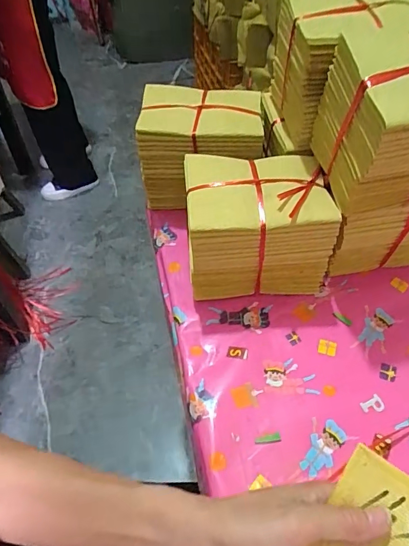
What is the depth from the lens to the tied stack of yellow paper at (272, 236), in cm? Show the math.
Edges: (187, 225), (340, 225)
Actual span across the line of sight ≈ 19.0 cm
Span in the image = 340 - 187 = 153 px
Focal length ≈ 410 px
Distance = focal length · actual span / span in the image = 410 · 19.0 / 153 = 50.9 cm
